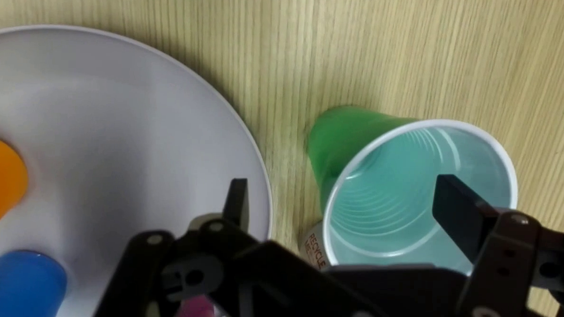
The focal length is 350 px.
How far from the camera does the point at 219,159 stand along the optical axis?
0.258m

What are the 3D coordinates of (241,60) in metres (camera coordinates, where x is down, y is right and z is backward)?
(-0.068, -0.028, -0.239)

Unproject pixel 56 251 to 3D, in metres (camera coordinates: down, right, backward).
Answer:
(0.072, -0.174, -0.266)

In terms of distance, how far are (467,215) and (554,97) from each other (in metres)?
0.213

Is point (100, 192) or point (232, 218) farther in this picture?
point (100, 192)

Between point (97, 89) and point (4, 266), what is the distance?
0.140 meters

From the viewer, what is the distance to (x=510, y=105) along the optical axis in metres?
0.275

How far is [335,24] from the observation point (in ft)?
0.783

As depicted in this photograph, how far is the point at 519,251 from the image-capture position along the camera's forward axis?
3.80 inches

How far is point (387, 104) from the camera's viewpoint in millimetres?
263

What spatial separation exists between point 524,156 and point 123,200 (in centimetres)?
32.4

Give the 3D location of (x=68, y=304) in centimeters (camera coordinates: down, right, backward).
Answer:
(12.0, -17.5, -28.2)

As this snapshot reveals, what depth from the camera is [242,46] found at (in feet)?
0.775

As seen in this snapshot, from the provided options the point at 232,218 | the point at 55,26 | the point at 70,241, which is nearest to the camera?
the point at 232,218

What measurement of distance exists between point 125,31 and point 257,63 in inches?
3.47

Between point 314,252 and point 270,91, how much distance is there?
122 millimetres

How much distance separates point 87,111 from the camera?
0.236 m

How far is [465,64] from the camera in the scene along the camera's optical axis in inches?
10.23

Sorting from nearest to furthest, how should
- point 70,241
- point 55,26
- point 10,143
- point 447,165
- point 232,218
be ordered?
point 232,218
point 447,165
point 55,26
point 10,143
point 70,241

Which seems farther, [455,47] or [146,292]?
[455,47]

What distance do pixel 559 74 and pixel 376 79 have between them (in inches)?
5.73

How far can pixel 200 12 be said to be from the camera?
0.226 metres

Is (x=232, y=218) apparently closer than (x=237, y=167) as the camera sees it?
Yes
